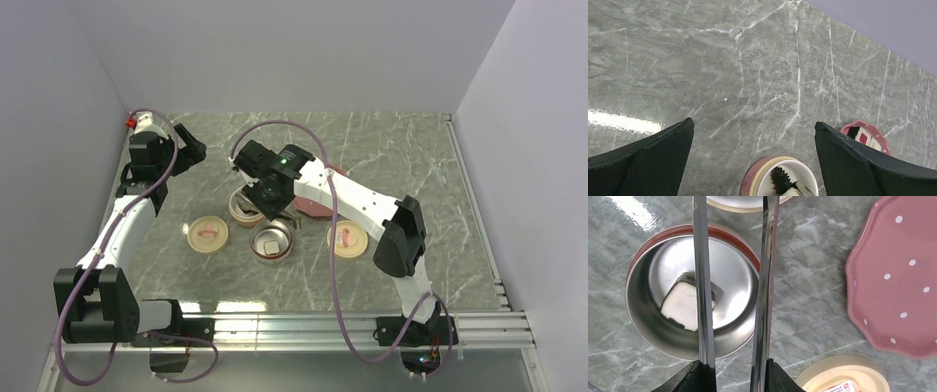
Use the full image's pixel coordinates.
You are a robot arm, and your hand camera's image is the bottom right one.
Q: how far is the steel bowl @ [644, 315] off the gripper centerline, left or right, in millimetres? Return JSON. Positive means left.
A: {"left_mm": 81}
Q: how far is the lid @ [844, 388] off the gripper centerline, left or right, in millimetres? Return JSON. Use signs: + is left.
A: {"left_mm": -119}
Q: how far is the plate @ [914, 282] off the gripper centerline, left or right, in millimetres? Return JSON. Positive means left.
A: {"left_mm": -171}
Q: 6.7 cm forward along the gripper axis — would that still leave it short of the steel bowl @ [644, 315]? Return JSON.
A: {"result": true}
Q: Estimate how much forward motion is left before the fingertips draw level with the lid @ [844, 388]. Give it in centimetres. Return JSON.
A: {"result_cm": 7.9}
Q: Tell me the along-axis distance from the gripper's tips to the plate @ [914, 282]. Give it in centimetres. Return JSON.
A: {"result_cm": 13.5}
